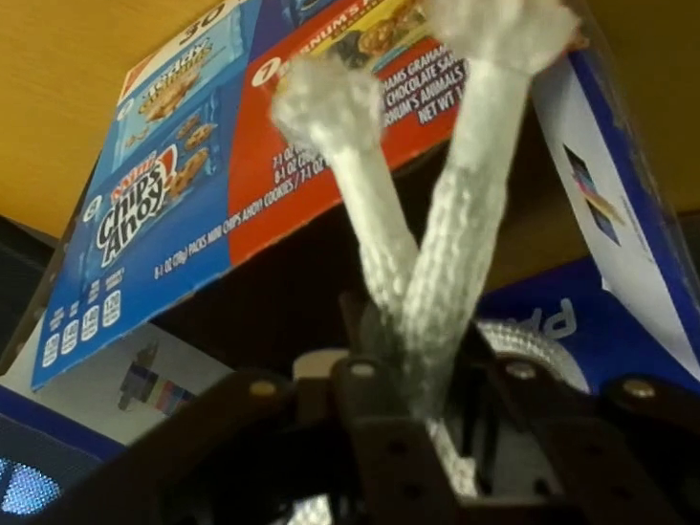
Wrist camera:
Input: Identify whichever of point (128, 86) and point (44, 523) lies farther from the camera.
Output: Point (128, 86).
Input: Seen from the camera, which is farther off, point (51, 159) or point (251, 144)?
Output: Point (51, 159).
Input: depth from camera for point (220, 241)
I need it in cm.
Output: ~22.6 cm.
